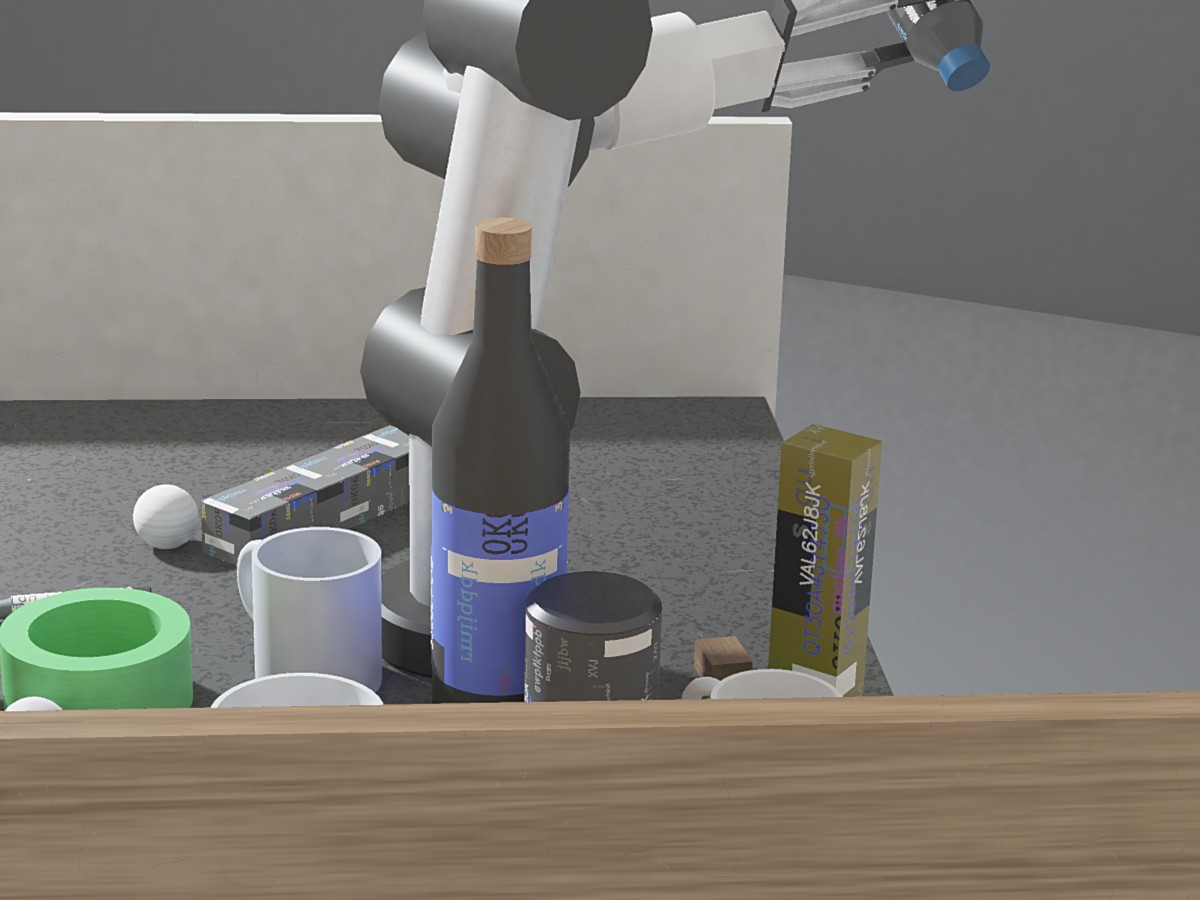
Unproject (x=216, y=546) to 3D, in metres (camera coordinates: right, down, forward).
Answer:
(-0.254, 0.064, 1.575)

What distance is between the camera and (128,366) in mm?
1851

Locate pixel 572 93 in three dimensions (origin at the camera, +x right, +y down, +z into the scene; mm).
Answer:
(-15, -199, 1328)

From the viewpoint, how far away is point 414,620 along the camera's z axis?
1422 mm

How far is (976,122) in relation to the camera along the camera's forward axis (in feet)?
13.790

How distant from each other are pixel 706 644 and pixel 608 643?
195mm

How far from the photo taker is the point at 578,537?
64.07 inches

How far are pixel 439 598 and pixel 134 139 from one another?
0.618 m

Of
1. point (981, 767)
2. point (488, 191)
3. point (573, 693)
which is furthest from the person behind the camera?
point (488, 191)

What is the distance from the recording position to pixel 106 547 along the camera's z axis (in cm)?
159.1

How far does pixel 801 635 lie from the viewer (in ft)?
4.470

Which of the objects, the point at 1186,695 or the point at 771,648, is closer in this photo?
the point at 1186,695

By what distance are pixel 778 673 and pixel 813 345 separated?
2.820 metres

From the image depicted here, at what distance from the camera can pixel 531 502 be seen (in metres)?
1.286

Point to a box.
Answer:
(311, 494)

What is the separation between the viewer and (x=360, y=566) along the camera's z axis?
1.422 meters

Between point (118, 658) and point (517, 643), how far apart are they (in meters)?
0.227

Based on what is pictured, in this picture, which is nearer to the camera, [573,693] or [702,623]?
[573,693]
